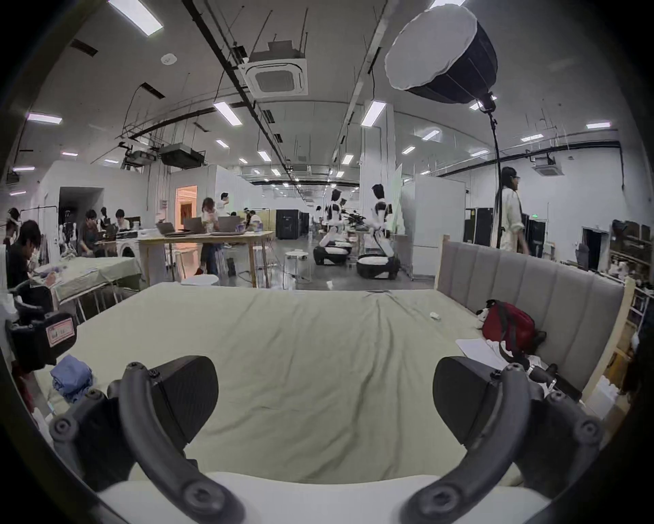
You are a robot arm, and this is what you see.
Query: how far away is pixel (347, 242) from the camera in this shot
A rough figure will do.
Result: 171 in
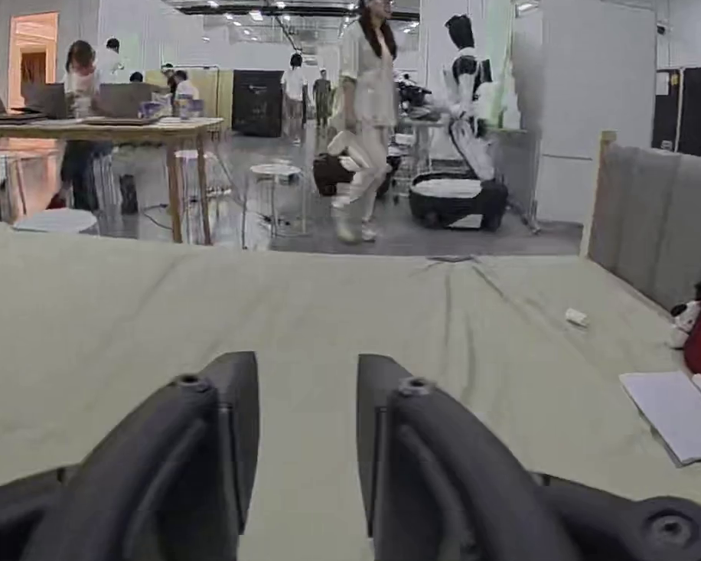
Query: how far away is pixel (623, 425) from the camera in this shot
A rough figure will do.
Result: 22 in
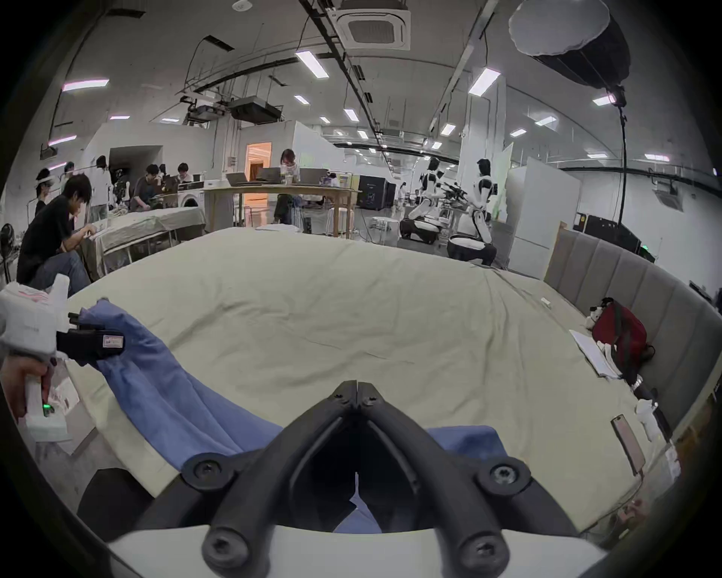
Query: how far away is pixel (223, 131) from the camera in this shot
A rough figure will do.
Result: 189 in
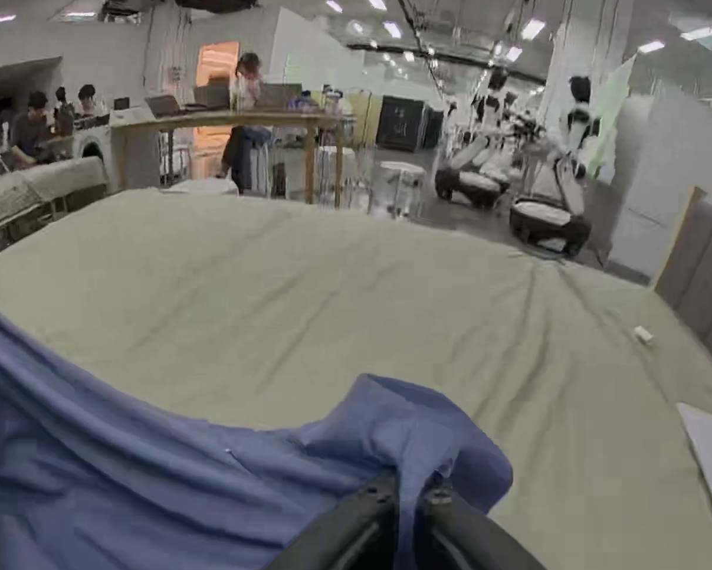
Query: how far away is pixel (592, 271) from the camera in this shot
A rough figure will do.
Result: 32 in
